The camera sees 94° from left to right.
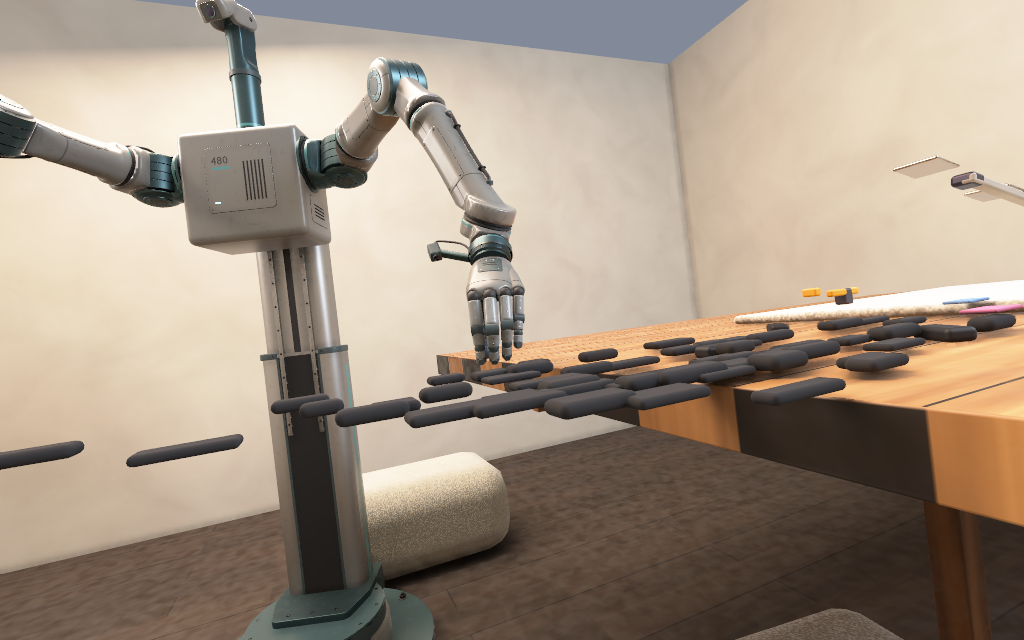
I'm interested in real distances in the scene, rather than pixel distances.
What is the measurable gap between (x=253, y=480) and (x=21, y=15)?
2259mm

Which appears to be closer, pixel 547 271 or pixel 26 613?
pixel 26 613

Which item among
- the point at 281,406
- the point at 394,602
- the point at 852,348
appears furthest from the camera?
the point at 394,602

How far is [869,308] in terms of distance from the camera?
0.780 m

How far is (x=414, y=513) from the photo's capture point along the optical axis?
4.961 feet

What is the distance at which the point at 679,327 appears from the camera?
120.4cm

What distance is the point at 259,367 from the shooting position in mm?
2329

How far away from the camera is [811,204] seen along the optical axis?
2.529 meters

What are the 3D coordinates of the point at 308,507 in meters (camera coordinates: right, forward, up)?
(-0.517, 1.215, -0.476)

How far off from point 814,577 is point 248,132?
5.871 feet

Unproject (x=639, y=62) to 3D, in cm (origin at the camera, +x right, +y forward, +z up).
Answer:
(87.4, 327.7, 176.5)

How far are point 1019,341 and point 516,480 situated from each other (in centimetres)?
213.3

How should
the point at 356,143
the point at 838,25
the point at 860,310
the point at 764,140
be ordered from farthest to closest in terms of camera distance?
1. the point at 764,140
2. the point at 838,25
3. the point at 356,143
4. the point at 860,310

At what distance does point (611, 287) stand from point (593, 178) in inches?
28.15

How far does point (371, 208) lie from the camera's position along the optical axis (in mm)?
2562

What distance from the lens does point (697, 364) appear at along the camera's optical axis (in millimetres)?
369

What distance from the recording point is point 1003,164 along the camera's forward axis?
1.825 m

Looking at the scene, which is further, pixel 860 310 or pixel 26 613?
pixel 26 613

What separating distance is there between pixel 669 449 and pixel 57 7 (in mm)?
3537

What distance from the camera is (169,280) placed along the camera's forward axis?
7.237 ft

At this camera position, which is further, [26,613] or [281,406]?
[26,613]

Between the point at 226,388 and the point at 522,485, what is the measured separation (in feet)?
4.857

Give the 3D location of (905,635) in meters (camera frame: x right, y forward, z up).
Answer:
(0.864, 1.049, -0.692)
